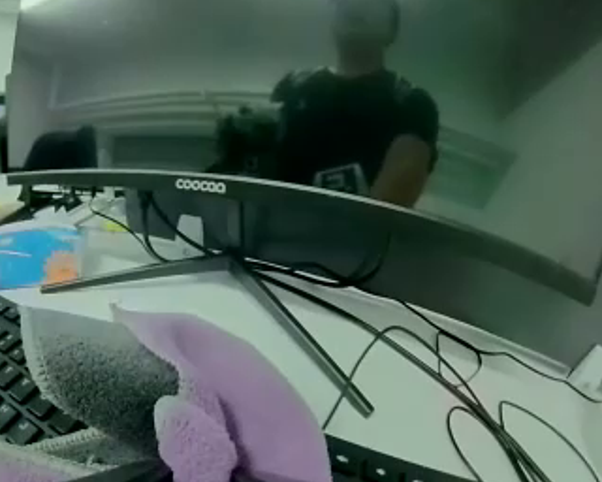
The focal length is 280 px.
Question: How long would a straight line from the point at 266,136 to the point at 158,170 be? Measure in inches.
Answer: I get 3.8 inches.

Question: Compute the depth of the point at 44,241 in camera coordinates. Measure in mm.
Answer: 241 millimetres from the camera.

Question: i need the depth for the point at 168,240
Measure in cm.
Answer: About 39.6 centimetres.

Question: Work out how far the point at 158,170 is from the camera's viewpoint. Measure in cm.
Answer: Approximately 23.3 centimetres.

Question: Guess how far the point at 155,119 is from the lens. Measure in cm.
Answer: 23.0 centimetres from the camera.

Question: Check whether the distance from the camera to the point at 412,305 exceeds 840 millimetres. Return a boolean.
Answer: False

